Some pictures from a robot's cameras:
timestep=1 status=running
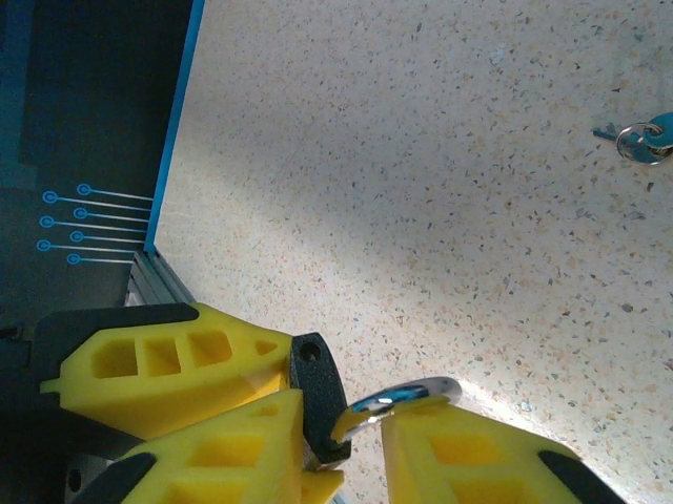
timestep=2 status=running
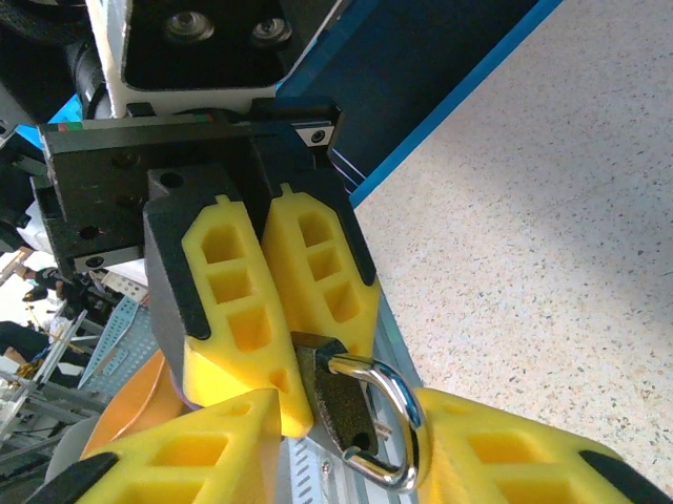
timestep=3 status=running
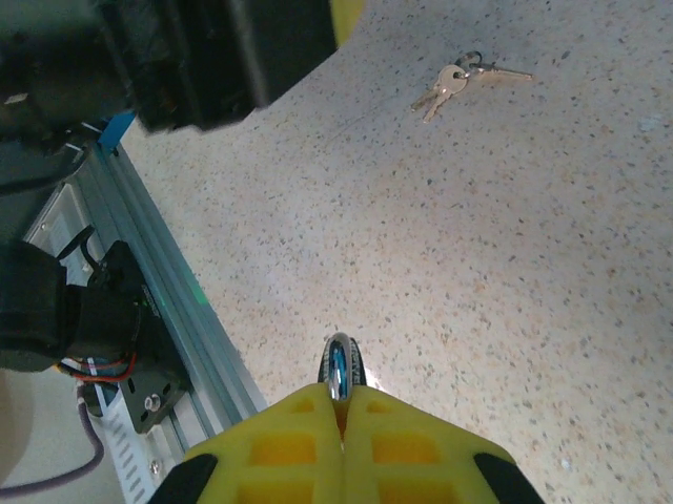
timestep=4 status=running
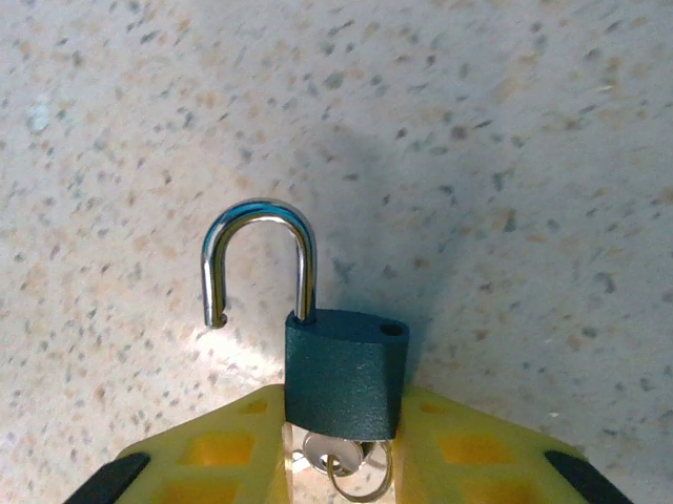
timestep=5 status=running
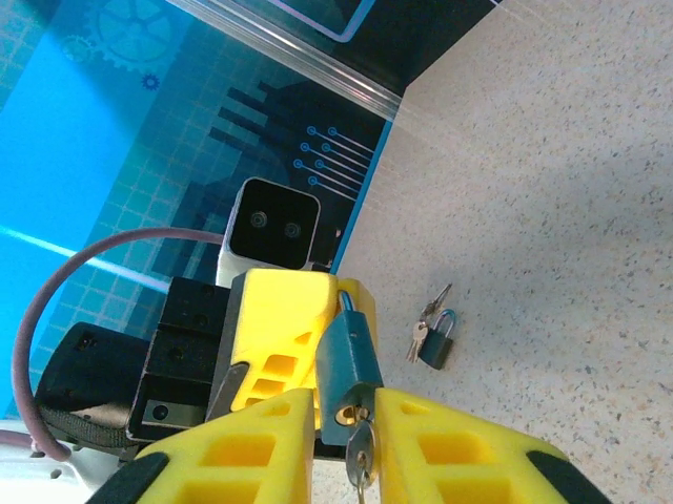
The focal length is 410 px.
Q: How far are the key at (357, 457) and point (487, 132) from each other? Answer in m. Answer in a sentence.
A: Going straight from the key at (357, 457) to point (487, 132) covers 0.420 m.
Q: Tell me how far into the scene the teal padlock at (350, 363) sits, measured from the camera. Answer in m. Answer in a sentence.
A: Along the camera's viewing axis, the teal padlock at (350, 363) is 0.098 m out.
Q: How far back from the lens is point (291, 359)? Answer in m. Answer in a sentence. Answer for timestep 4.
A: Looking through the camera, point (291, 359) is about 0.082 m away.
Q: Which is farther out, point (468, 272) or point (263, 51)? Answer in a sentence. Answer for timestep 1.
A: Between point (468, 272) and point (263, 51), the greater distance from the camera belongs to point (263, 51).
